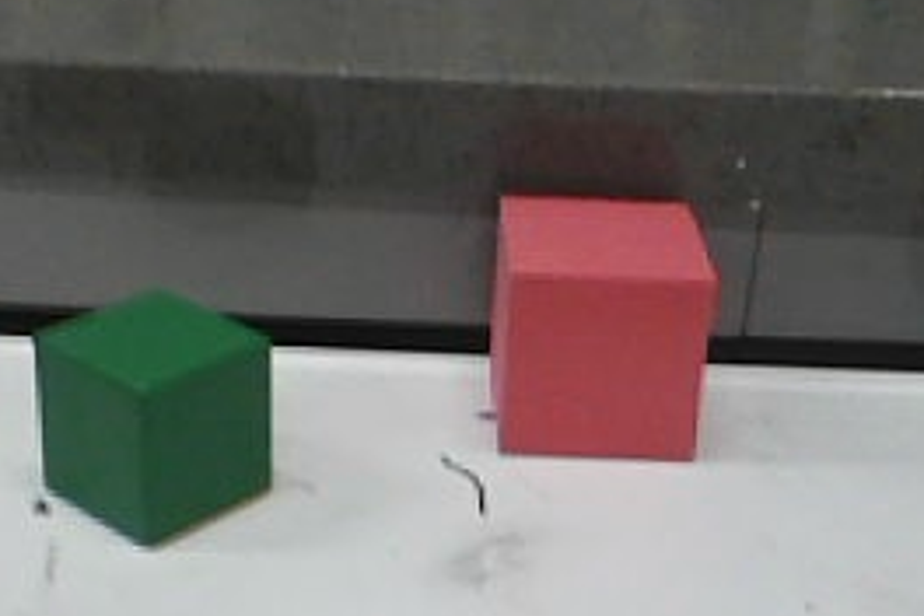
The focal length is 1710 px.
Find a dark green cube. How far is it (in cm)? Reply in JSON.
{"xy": [155, 383], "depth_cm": 44.7}
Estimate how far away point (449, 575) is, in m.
0.459
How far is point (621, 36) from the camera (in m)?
0.576
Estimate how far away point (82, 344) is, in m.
0.465
